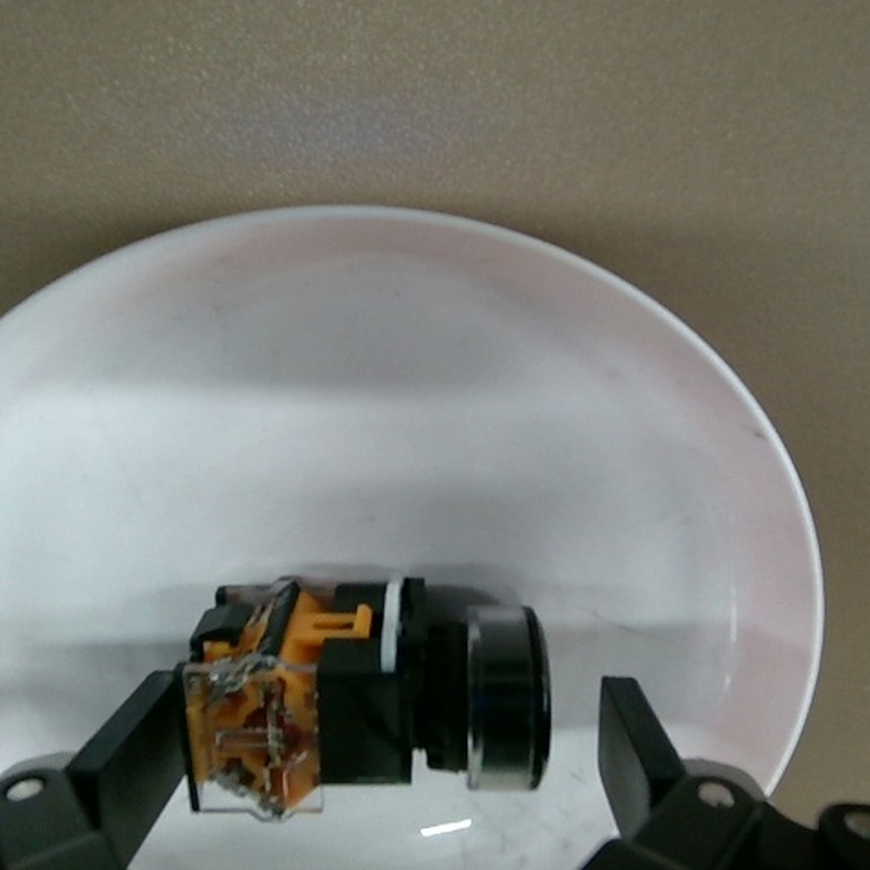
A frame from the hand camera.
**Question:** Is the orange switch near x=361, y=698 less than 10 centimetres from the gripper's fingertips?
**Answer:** yes

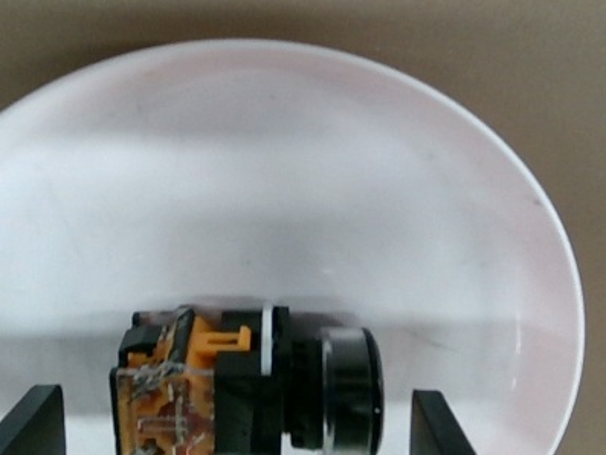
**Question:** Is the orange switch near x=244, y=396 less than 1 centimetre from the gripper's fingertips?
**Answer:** no

